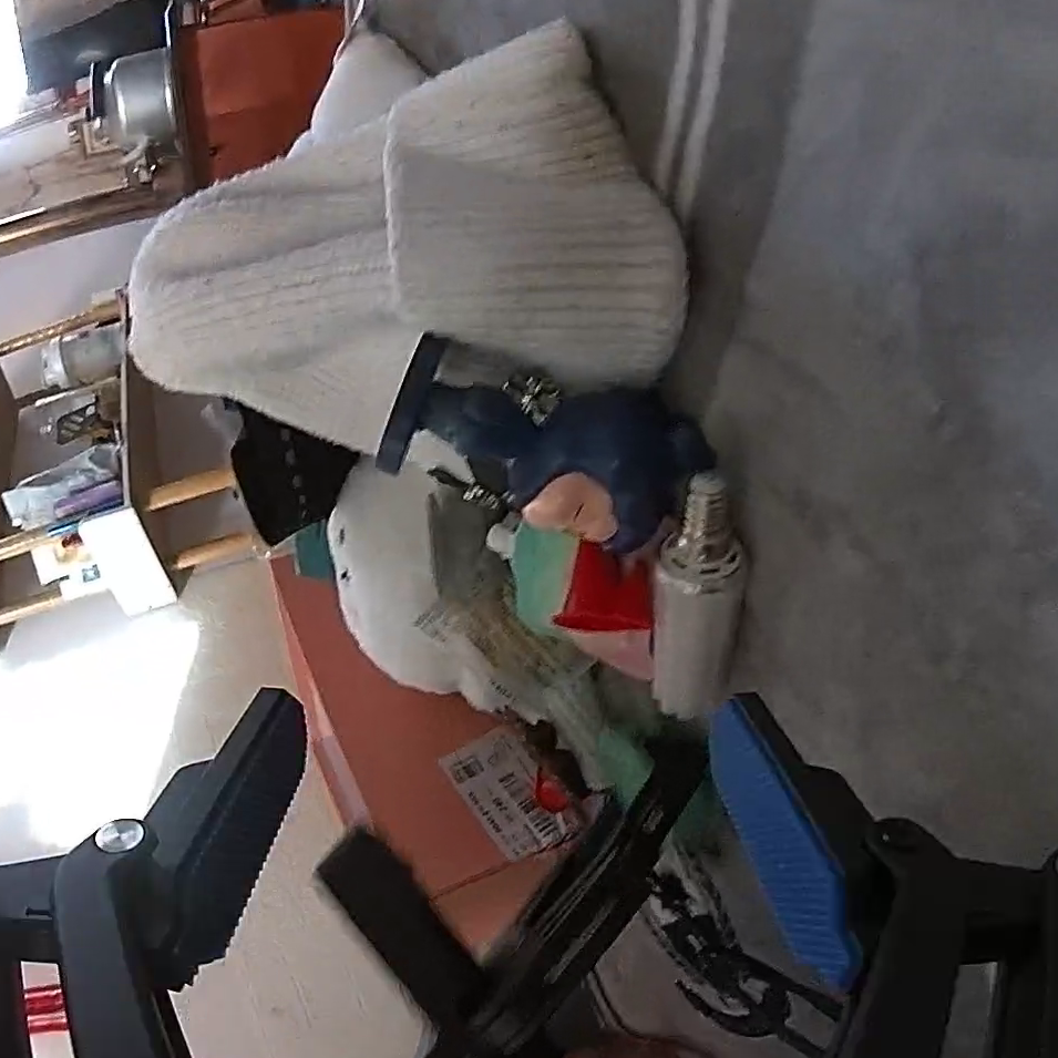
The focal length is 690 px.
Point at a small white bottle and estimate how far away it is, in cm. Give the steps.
Position in the image: (702, 575)
Edge pixels: (654, 594), (742, 596)
Span in the image = sqrt((742 - 654)^2 + (596 - 594)^2) = 88 px
True span ≈ 2.8 cm
Depth = focal length * true span / span in the image = 690 * 2.8 / 88 = 22.0 cm
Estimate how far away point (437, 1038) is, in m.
0.181
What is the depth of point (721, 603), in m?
0.204
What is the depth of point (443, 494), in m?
0.327
